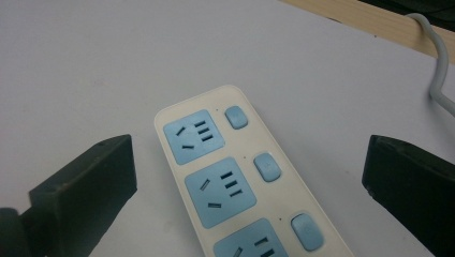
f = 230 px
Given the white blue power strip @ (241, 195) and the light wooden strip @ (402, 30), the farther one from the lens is the light wooden strip.
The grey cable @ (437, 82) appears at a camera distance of 20.4 cm.
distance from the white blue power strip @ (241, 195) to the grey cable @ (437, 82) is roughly 20.5 cm
